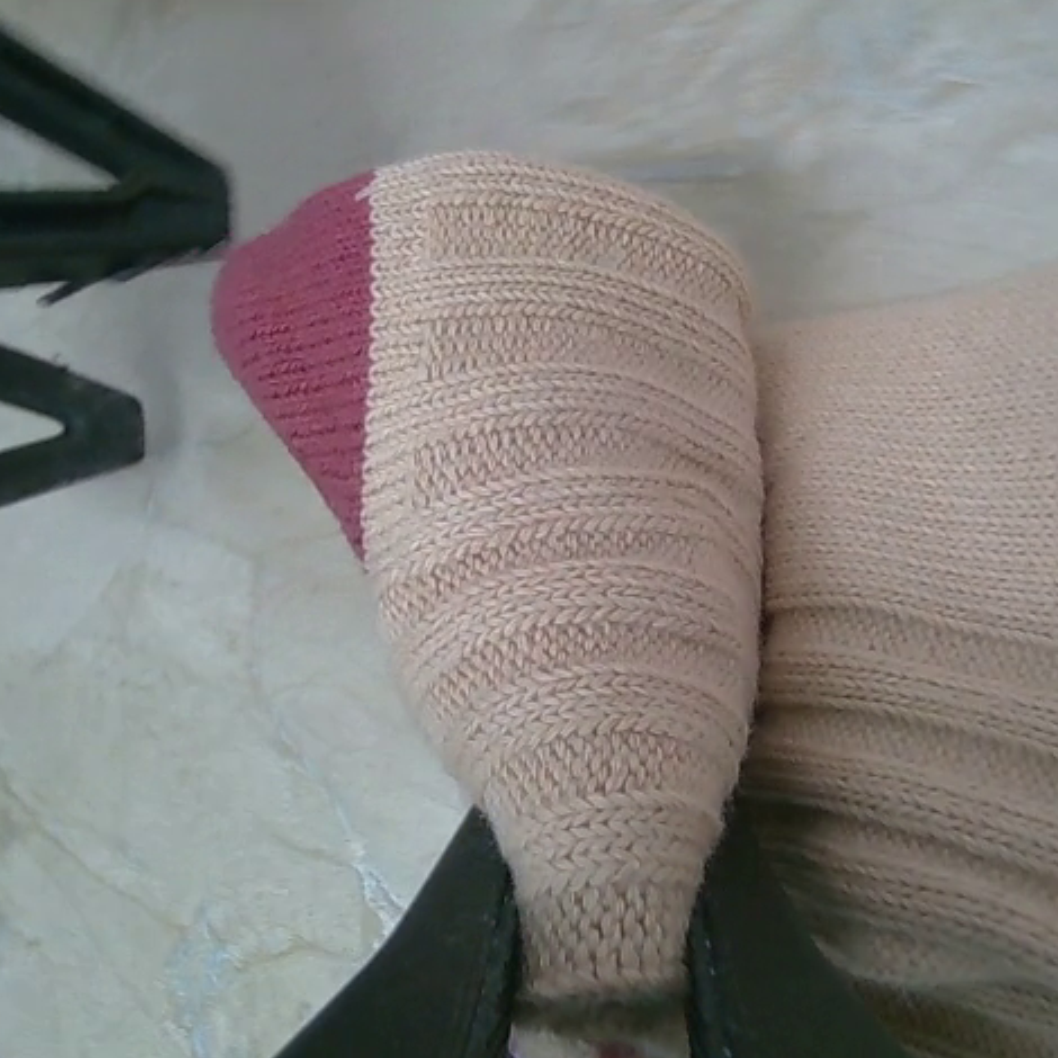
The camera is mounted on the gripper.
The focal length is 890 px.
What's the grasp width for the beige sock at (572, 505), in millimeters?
44
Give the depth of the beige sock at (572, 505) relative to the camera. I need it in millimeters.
81
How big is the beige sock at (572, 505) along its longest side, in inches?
2.7
